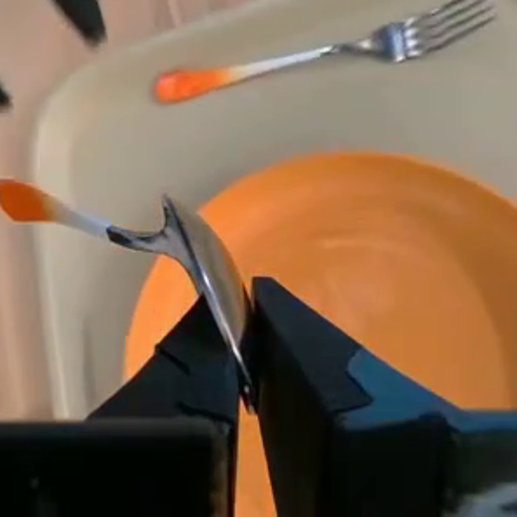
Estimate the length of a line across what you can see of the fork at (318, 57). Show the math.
Real size ≈ 20.7 cm
Endpoints: (158, 101), (492, 11)
Size in pixels = √((492 − 158)² + (101 − 11)²) = 346 px
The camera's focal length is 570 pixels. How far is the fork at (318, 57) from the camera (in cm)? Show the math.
Distance = focal length × real size ÷ size in pixels = 570 × 20.7 ÷ 346 = 34.1 cm
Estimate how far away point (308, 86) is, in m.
0.350
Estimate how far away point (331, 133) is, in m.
0.341
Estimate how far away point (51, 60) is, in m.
0.427
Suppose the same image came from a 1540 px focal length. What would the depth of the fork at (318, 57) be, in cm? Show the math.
Distance = focal length × real size ÷ size in pixels = 1540 × 20.7 ÷ 346 = 92.1 cm
